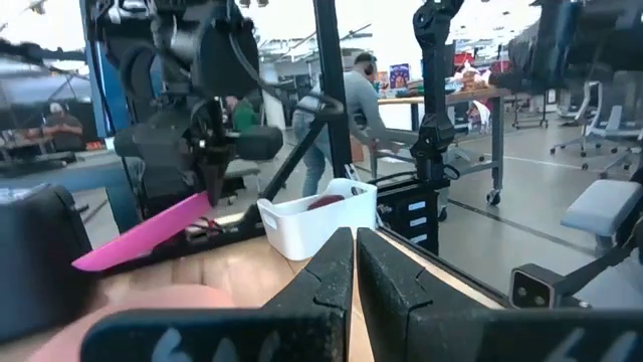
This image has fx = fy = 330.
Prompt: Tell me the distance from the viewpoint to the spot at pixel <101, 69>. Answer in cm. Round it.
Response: 76 centimeters

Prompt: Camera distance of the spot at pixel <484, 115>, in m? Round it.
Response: 3.17 meters

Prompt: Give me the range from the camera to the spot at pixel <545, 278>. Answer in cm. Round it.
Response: 32 centimeters

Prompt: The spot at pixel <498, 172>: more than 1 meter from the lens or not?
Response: yep

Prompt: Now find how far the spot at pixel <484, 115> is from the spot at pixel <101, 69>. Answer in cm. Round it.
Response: 322 centimeters

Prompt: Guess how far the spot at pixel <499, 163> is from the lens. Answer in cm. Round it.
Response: 275 centimeters

